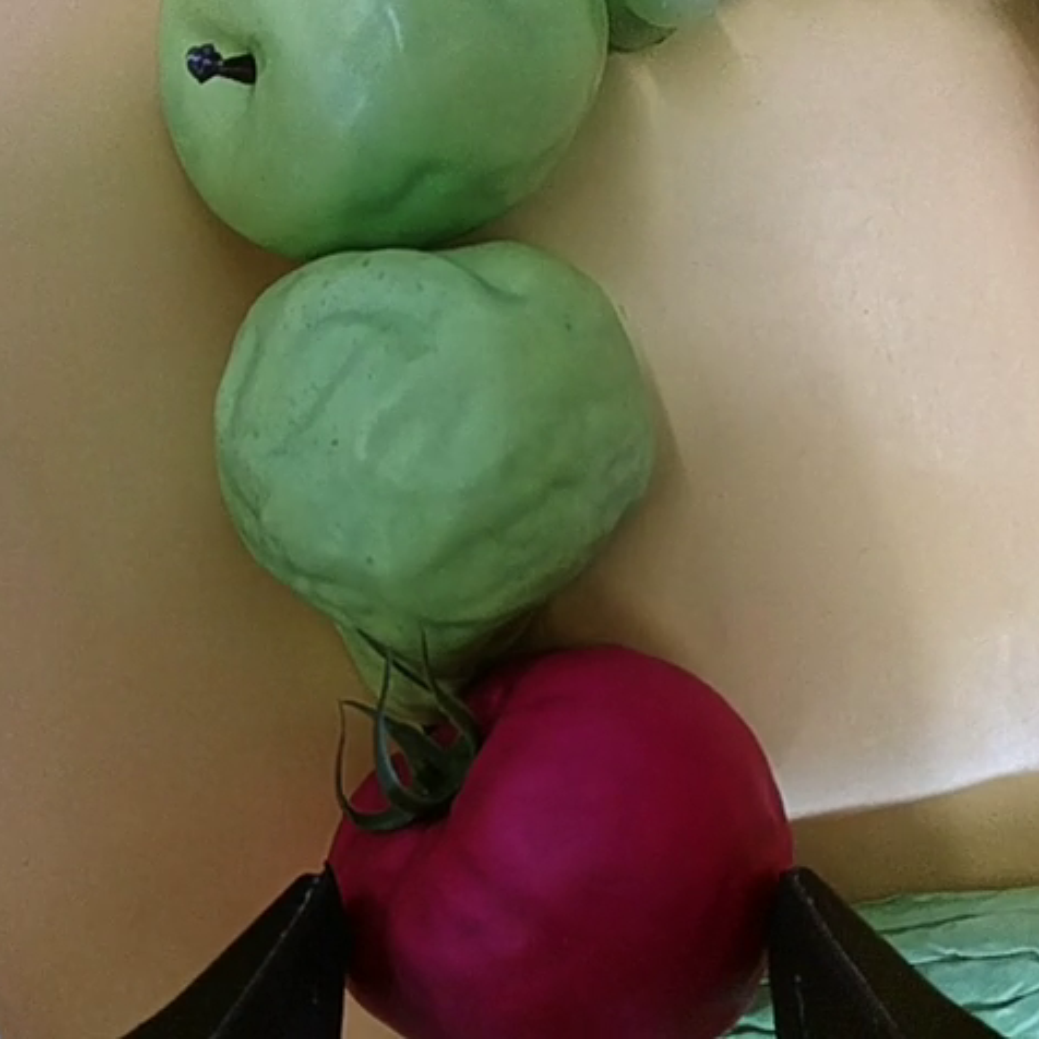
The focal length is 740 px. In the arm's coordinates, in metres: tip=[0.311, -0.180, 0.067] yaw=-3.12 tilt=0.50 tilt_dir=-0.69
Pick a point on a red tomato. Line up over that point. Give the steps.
Red tomato: at (568, 854)
Going straight down, the gripper lands at: (555, 912)
Error right in the picture: about 0.006 m
Error up in the picture: about 0.018 m
Picture right, in the arm's axes = (cos(yaw), sin(yaw)) = (cos(-3.12), sin(-3.12)) = (-1.000, -0.022)
Picture up, in the arm's axes = (-sin(yaw), cos(yaw)) = (0.022, -1.000)
Move = error right * picture right + error up * picture up = 0.006 * (-1.000, -0.022) + 0.018 * (0.022, -1.000) = (-0.006, -0.018) m
Goal = tip + move = (0.311, -0.180) + (-0.006, -0.018) = (0.305, -0.198) m
Length of the move = sqrt((-0.006)^2 + (-0.018)^2) = 0.019 m
Lined up before moving (within 0.02 m)? 0.019 < 0.02, so yes
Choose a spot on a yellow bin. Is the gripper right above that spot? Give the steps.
Yellow bin: at (885, 428)
Going straight down, the gripper lands at: (555, 912)
Error right in the picture: about 0.041 m
Error up in the picture: about 0.066 m
Picture right, in the arm's axes = (cos(yaw), sin(yaw)) = (cos(-3.12), sin(-3.12)) = (-1.000, -0.022)
Picture up, in the arm's axes = (-sin(yaw), cos(yaw)) = (0.022, -1.000)
Move = error right * picture right + error up * picture up = 0.041 * (-1.000, -0.022) + 0.066 * (0.022, -1.000) = (-0.040, -0.067) m
Goal = tip + move = (0.311, -0.180) + (-0.040, -0.067) = (0.271, -0.247) m
Length of the move = sqrt((-0.040)^2 + (-0.067)^2) = 0.078 m
Lined up (within 0.02 m)? 0.078 >= 0.02, so no
